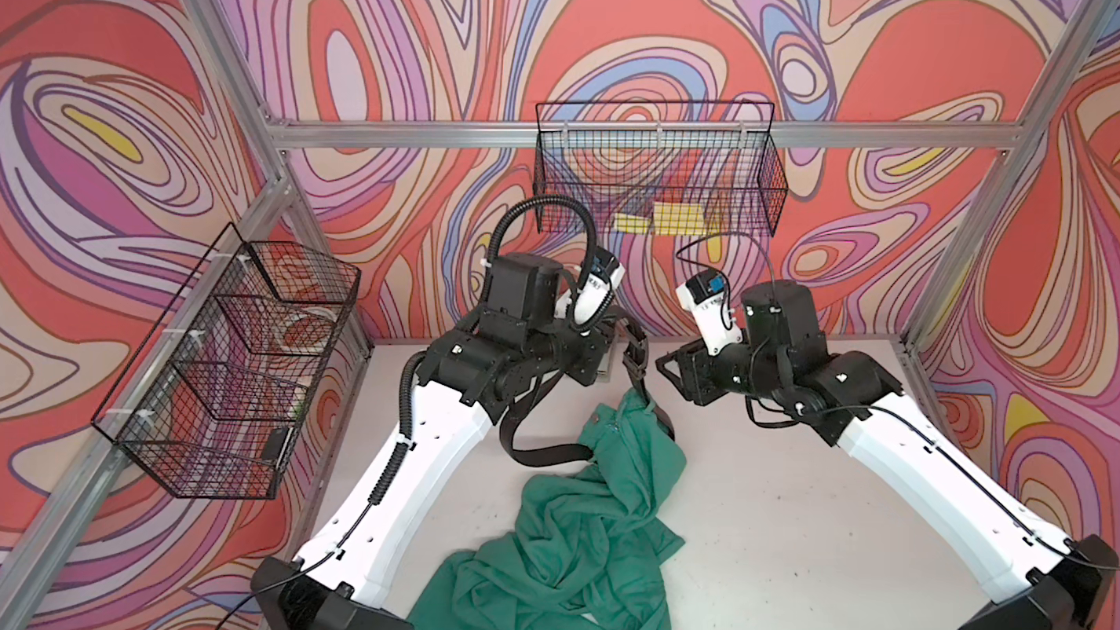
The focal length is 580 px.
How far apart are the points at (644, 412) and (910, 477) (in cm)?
43.4
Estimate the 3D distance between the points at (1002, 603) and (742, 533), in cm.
50.3
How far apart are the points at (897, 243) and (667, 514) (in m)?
0.682
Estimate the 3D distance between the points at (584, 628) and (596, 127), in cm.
76.4
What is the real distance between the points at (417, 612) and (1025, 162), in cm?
119.3
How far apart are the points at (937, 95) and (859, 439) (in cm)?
70.7
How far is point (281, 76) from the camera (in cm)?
85.5
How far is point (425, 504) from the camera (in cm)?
47.5
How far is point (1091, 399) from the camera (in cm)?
80.4
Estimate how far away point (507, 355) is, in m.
0.507
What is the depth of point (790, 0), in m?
0.806
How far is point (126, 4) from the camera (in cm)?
67.3
